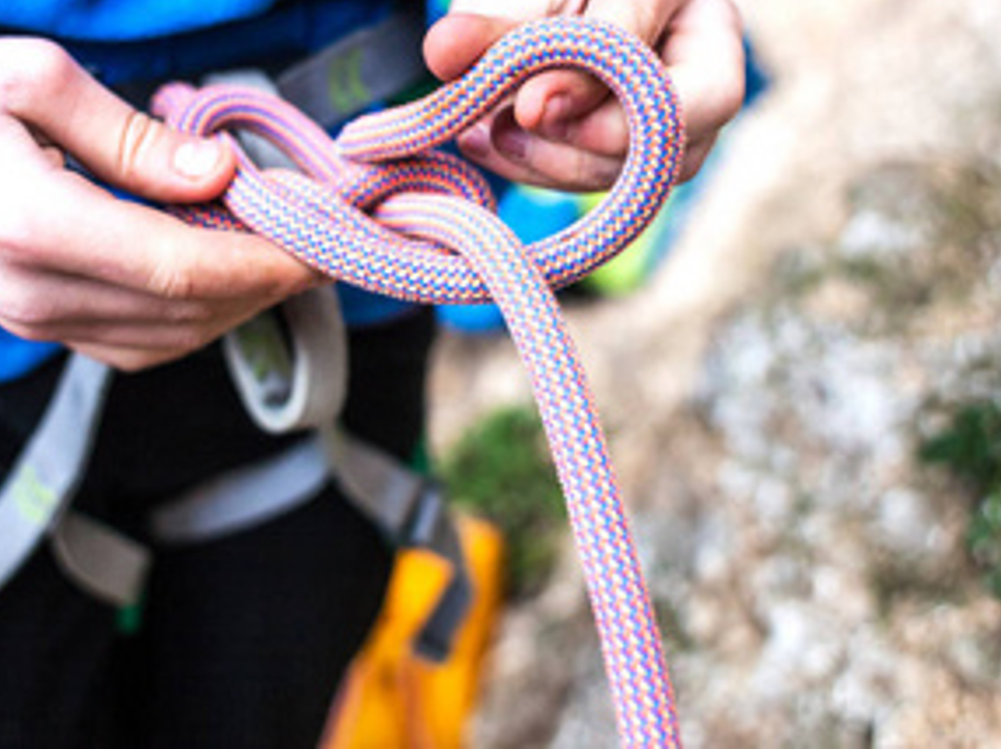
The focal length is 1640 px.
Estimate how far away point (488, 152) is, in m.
0.593
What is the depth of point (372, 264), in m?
0.532
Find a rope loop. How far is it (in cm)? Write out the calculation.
Location: (414, 166)
Endpoints: (183, 208), (680, 138)
Apparent size = √((680 − 183)² + (208 − 138)²) = 502 px
Real size ≈ 16.6 cm
Distance from the camera = focal length × real size ÷ apparent size = 1640 × 16.6 ÷ 502 = 54.2 cm
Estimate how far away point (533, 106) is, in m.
0.531
